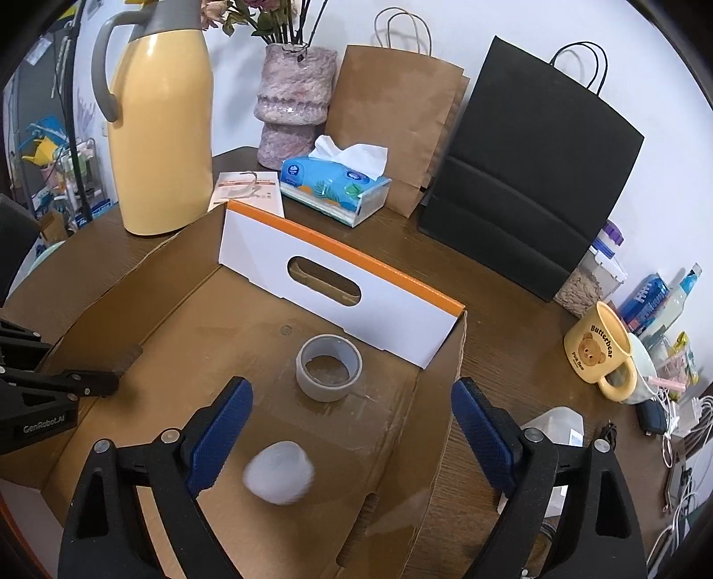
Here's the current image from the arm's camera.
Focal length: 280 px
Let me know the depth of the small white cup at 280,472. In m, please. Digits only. 0.147
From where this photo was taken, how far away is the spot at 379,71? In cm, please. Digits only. 30.8
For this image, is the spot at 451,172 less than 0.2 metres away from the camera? no
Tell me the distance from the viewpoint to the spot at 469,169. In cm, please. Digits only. 30.6
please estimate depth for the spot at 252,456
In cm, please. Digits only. 15.1
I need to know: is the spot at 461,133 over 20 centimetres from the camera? yes
